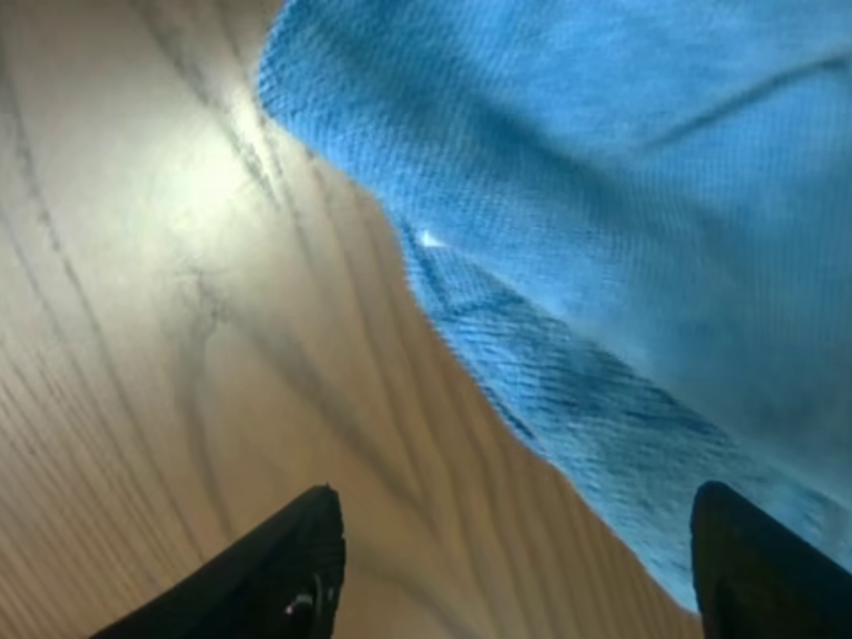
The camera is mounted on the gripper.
tool-frame move to the blue cloth at x=710, y=295: Right: 0.053 metres, up: 0.013 metres and forward: 0.069 metres.
